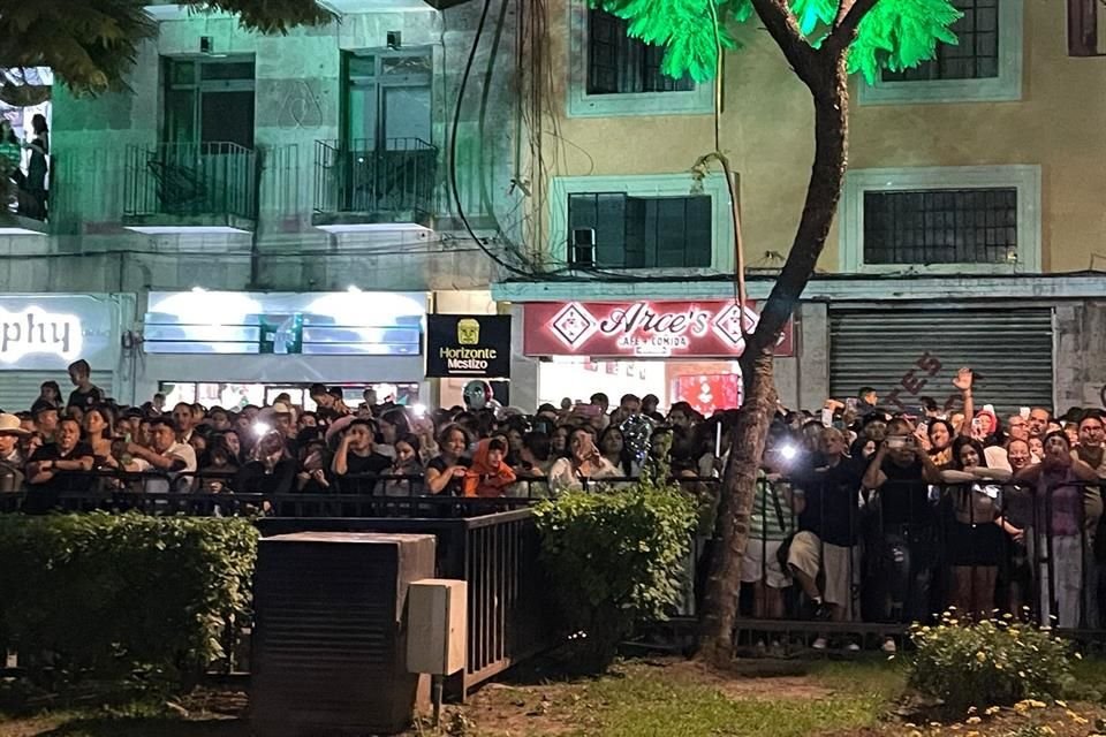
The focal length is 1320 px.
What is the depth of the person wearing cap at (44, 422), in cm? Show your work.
Edges: (45, 401), (45, 443)
True size ≈ 37.7 cm
Size in pixels = 443 - 401 = 42 px
Distance from the camera = focal length × true size / size in pixels = 1320 × 37.7 / 42 = 1184.9 cm
